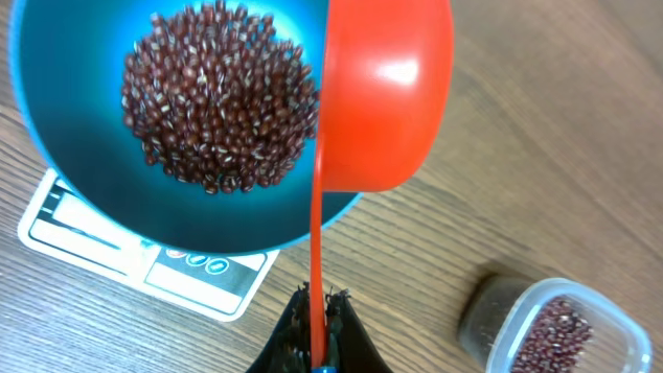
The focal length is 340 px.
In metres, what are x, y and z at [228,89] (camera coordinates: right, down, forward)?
(-0.060, -0.057, 0.197)

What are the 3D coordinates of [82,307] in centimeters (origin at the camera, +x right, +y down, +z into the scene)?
(-17.4, 8.5, 23.2)

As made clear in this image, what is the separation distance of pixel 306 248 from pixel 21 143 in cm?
20.5

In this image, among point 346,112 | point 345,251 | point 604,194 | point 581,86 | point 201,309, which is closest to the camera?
point 346,112

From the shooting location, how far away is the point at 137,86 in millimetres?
187

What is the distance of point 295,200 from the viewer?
20.3 cm

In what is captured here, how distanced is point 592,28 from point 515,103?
0.120 metres

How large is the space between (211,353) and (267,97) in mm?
200

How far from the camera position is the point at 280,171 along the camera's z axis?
217mm

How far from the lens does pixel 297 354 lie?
6.2 cm

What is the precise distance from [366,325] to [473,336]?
96mm

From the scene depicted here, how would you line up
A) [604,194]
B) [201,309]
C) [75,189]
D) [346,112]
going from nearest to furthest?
1. [346,112]
2. [75,189]
3. [201,309]
4. [604,194]

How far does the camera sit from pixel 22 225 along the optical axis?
20.5 cm

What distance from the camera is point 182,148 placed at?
0.645 feet

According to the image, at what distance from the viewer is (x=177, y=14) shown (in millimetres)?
189

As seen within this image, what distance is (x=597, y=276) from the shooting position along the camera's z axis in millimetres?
376

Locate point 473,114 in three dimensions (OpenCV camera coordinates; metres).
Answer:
(0.129, -0.066, 0.309)

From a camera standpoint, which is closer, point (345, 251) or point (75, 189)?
point (75, 189)

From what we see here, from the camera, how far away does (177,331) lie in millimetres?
252

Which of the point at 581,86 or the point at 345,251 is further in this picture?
the point at 581,86

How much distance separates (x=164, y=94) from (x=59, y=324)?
17.8cm

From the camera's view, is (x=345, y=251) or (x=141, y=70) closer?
(x=141, y=70)

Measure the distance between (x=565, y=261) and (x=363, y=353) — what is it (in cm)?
38.7
